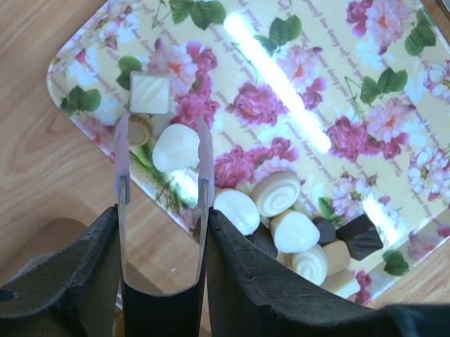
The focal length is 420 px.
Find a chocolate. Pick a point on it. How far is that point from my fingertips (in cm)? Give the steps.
Where the fingertips would meet: at (163, 215), depth: about 14.9 cm
Chocolate: at (358, 234), depth: about 30.8 cm
Forward = object depth - fingertip depth = 30.8 - 14.9 = 15.9 cm
Right of the fingertips: about 14.4 cm
Down from the fingertips: about 3.3 cm
Total distance = sqrt(forward^2 + right^2 + down^2) = sqrt(15.9^2 + 14.4^2 + 3.3^2) = 21.7 cm
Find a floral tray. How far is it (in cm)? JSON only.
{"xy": [375, 122], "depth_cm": 29.6}
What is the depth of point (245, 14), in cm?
26.5
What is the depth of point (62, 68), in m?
0.258
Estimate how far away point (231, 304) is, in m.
0.091
